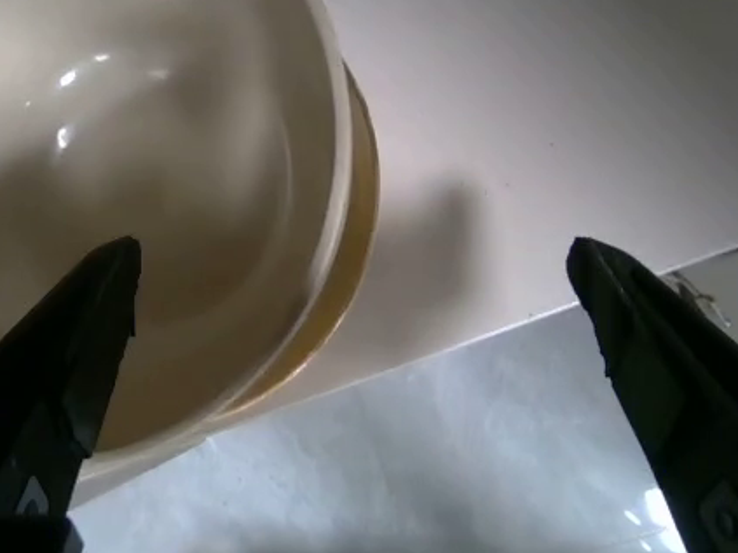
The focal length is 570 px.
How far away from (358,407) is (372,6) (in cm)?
47.9

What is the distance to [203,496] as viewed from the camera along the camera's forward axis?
0.64m

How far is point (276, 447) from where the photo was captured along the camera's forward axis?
62.7cm

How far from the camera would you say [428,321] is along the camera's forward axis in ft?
0.64

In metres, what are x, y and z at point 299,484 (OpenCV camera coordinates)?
(-0.078, 0.226, 0.622)

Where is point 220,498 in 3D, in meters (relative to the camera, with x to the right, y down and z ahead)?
(-0.169, 0.250, 0.635)

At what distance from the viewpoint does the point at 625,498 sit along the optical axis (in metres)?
0.57

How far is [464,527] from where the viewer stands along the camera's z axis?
0.59 m

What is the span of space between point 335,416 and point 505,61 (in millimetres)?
487

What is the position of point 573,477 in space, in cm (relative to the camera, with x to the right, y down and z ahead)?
(19.5, 19.4, 57.7)

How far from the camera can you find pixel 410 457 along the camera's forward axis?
1.981 ft

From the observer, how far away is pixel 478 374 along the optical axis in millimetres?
597

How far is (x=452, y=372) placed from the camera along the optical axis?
1.972 feet

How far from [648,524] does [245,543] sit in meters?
0.41

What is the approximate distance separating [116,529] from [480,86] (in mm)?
675

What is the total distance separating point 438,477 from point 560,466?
0.389 feet

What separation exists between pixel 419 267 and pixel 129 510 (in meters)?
0.61

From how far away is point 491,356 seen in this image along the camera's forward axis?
59.6 cm
